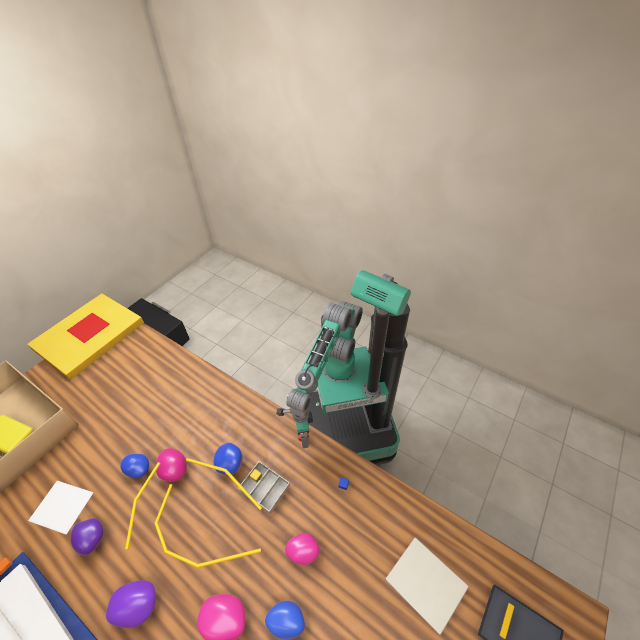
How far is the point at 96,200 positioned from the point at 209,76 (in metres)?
1.141

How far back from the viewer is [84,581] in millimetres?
1368

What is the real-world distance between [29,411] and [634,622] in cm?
301.8

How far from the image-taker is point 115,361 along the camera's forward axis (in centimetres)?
201.8

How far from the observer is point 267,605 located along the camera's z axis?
1.308 metres

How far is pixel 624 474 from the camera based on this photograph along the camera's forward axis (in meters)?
2.284

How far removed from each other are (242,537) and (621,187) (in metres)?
2.114

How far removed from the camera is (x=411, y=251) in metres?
2.521

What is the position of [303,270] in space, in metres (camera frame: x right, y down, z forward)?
(-0.140, -0.421, 3.297)

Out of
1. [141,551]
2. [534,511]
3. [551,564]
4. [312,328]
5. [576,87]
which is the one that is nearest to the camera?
[141,551]

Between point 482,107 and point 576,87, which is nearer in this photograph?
point 576,87

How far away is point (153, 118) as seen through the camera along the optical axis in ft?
9.212

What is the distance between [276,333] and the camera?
10.137ft

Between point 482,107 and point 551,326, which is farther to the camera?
point 551,326

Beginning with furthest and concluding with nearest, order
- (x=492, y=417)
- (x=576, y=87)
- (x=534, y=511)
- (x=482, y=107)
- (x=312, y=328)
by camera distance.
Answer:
(x=312, y=328) → (x=492, y=417) → (x=534, y=511) → (x=482, y=107) → (x=576, y=87)

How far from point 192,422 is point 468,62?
201.3 cm

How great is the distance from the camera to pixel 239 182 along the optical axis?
304.5 cm

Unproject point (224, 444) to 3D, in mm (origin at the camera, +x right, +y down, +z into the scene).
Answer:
(-401, 523, 1630)

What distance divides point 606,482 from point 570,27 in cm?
231.0

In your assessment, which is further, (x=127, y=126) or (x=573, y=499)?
(x=127, y=126)

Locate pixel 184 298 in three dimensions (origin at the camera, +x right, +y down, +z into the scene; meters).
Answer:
(-1.184, -0.188, 3.388)

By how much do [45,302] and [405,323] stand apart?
8.234 feet

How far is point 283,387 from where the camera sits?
2.750 metres
